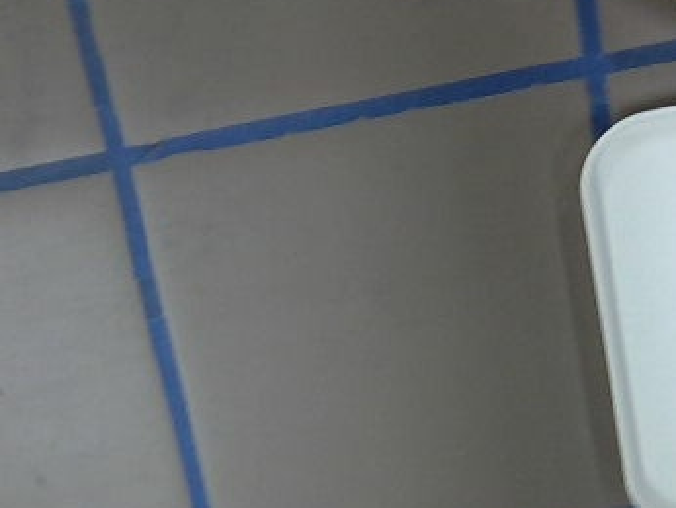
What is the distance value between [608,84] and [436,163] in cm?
9.1

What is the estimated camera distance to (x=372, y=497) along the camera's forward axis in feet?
1.617

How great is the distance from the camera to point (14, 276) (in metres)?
0.473

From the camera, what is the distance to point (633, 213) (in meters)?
0.449

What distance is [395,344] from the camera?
0.472 metres

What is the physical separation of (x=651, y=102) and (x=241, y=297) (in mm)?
226

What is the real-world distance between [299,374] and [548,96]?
190 mm

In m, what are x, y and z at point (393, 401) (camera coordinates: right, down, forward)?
(0.029, 0.078, 0.480)

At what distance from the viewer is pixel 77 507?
50.3 cm

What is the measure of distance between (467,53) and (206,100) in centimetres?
13.0

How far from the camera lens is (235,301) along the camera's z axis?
0.471 m

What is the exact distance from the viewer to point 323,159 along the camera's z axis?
452 millimetres

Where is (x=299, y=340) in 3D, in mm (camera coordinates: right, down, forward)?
(-20, 45, 474)

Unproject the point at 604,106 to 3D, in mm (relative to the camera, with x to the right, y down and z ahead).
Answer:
(130, -72, 439)

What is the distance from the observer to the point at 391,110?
0.444 m

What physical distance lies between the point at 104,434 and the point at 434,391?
0.585ft

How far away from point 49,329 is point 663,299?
1.040 feet

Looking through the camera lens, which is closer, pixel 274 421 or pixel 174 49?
pixel 174 49

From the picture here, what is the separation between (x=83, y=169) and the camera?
0.459 meters

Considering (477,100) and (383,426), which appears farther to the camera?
(383,426)
